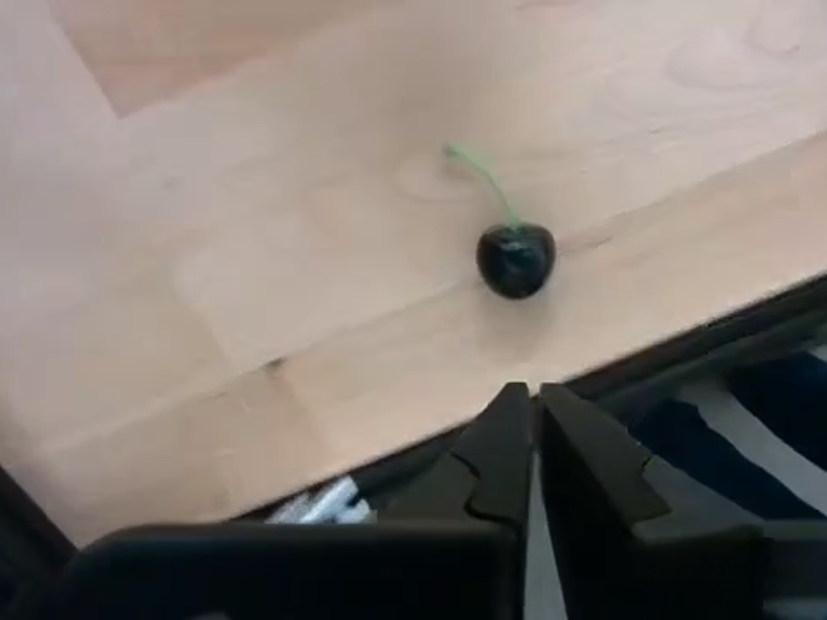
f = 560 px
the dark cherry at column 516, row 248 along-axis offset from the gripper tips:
8 cm.
